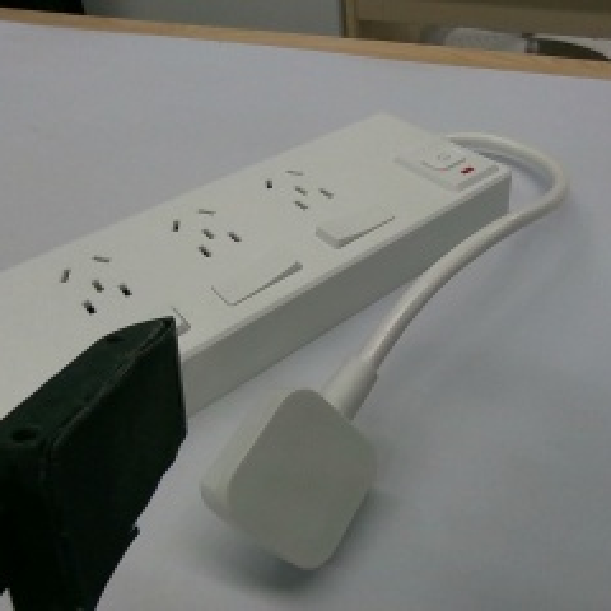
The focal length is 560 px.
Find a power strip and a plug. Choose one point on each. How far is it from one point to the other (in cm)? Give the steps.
Power strip: at (273, 250), depth ≈ 20.0 cm
Plug: at (288, 477), depth ≈ 13.1 cm
Gap across the image ≈ 6.2 cm
Depth gap = 20.0 − 13.1 = 6.9 cm
Distance = √(gap across the image² + depth gap²) = √(6.2² + 6.9²) = 9.3 cm
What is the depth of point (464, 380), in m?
0.185
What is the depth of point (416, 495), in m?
0.156
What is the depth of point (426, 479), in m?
0.160
